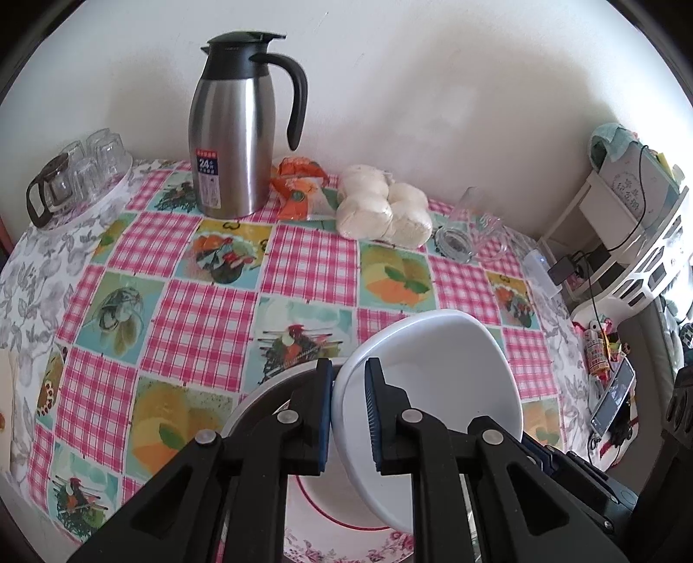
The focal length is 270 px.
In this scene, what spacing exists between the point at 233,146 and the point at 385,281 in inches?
10.86

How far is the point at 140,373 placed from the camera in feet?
0.722

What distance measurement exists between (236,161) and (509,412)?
1.267 feet

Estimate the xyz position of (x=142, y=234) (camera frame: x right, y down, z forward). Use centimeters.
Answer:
(-30.8, -9.6, 30.9)

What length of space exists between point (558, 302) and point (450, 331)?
557mm

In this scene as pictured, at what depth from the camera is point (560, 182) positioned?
48.3 cm

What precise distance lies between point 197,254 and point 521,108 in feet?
2.171

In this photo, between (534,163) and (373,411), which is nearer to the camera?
(373,411)

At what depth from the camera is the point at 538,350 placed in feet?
1.232

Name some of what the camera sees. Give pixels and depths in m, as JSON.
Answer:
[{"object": "checked tablecloth", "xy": [204, 321], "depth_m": 0.276}]

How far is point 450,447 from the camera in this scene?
6.3 cm

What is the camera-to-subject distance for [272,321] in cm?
29.8

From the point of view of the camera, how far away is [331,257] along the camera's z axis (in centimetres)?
36.7

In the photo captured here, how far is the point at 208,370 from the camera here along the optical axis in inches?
9.78

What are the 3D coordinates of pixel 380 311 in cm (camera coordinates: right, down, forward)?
(4.5, 1.7, 34.2)

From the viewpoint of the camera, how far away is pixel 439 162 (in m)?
0.496

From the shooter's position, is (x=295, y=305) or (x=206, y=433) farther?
(x=295, y=305)
